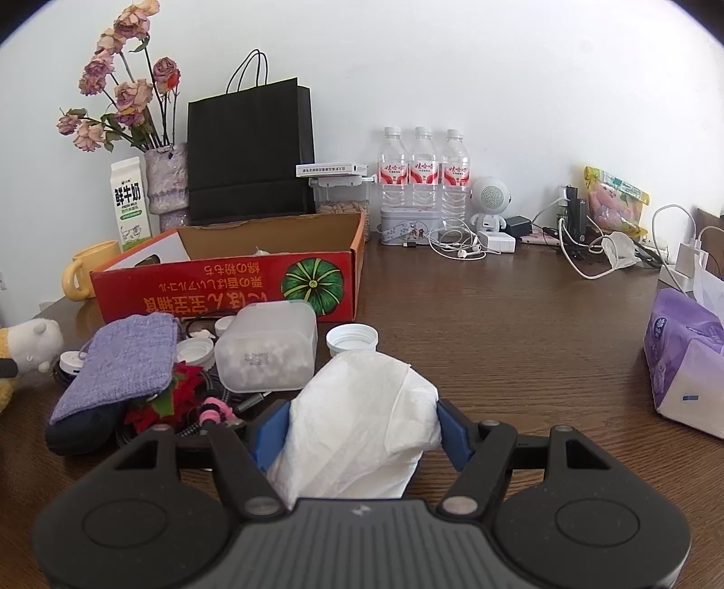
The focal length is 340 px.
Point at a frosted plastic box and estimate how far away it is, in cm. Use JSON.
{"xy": [267, 348], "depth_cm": 19.9}
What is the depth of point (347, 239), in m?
0.502
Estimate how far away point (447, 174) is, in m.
0.599
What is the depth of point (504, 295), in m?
0.378
